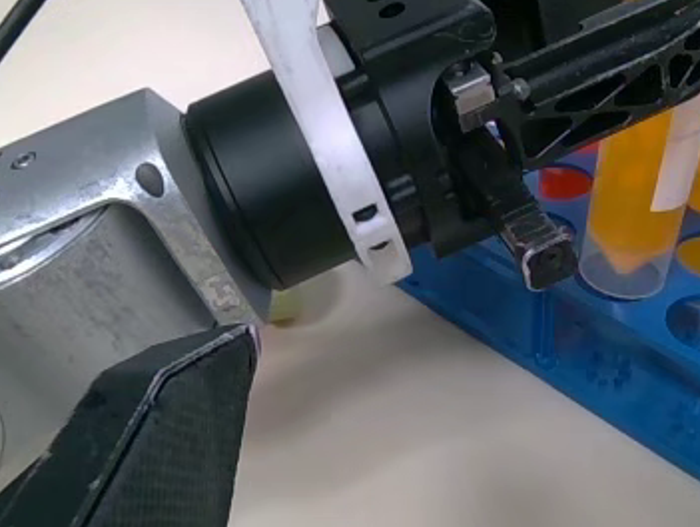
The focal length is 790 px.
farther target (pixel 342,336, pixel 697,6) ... pixel 342,336
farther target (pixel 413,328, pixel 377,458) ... pixel 413,328
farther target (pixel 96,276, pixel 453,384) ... pixel 453,384
